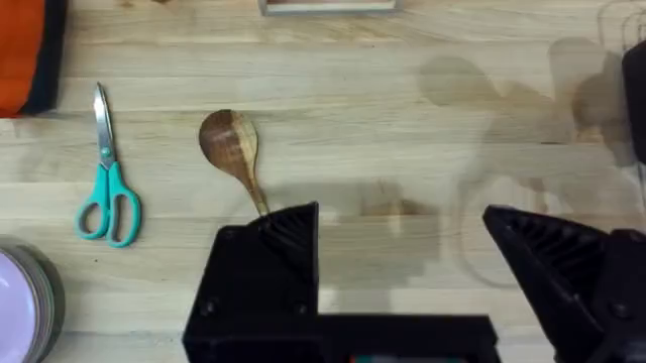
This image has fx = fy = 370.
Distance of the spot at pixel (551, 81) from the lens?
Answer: The camera is 48.1 cm from the spot at pixel (551, 81).
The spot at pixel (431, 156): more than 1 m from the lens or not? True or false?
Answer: false
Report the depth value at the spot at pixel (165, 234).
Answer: 45.9 cm.
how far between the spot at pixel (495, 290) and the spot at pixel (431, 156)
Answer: Roughly 18.3 cm.
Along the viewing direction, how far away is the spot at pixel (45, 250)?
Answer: It's about 45.6 cm away.
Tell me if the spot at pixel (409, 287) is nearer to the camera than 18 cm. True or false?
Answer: false
